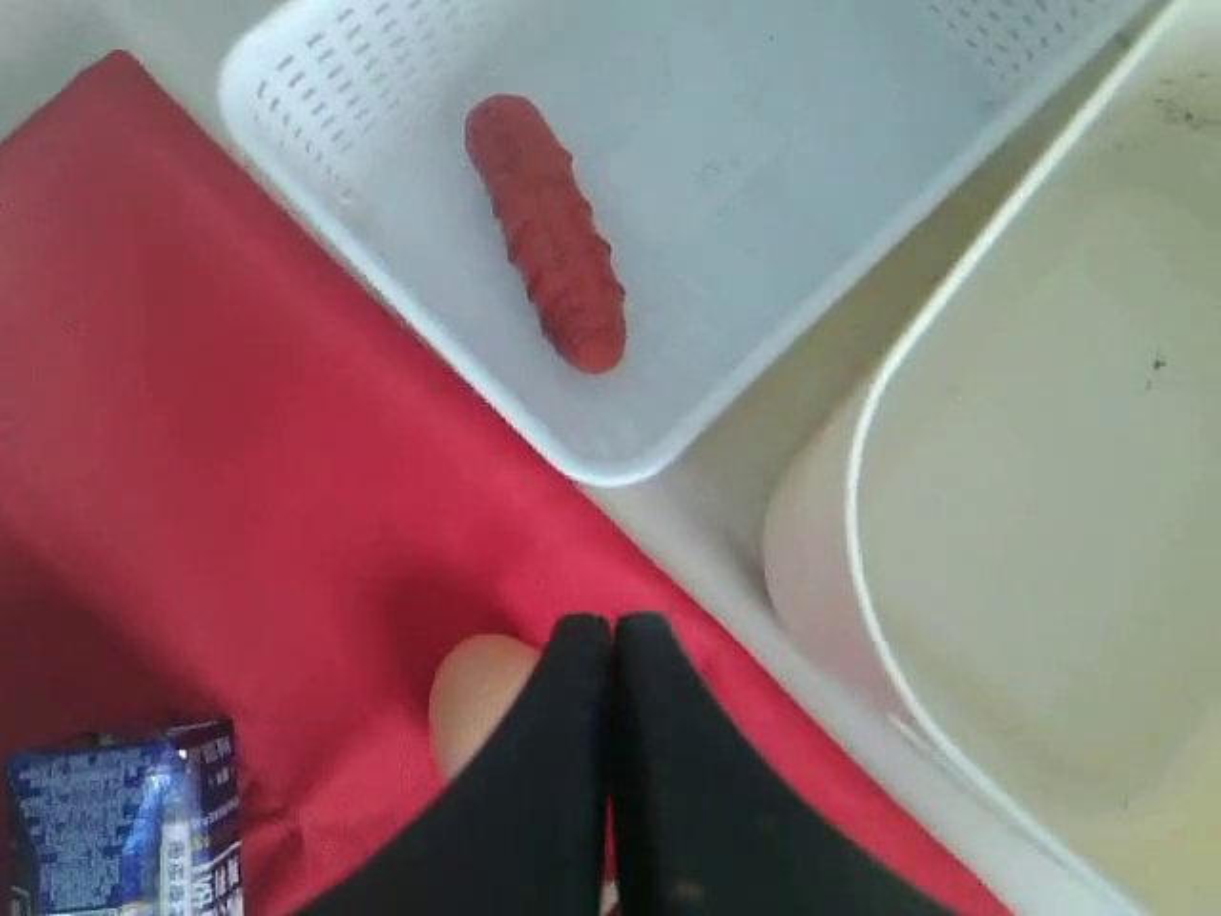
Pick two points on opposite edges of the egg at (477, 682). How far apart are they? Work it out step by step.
Actual size ≈ 3.5 cm
Edges: (433, 746), (509, 638)
Size in the image = √((509 - 433)² + (746 - 638)²) = 132 px
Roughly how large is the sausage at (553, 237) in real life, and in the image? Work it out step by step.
Actual size ≈ 9.4 cm
Edges: (492, 96), (610, 367)
Size in the image = √((610 - 492)² + (367 - 96)²) = 296 px
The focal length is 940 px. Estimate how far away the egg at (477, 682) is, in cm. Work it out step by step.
Depth = focal length · actual size / size in the image = 940 · 3.5 / 132 = 24.9 cm
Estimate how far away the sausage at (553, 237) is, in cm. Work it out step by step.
Depth = focal length · actual size / size in the image = 940 · 9.4 / 296 = 29.9 cm
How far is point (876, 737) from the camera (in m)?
0.28
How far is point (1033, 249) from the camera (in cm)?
30.6
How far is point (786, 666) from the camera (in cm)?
28.6
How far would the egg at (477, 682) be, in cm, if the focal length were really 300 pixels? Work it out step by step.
Depth = focal length · actual size / size in the image = 300 · 3.5 / 132 = 8.0 cm
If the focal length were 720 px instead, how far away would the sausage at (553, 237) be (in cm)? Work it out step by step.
Depth = focal length · actual size / size in the image = 720 · 9.4 / 296 = 22.9 cm
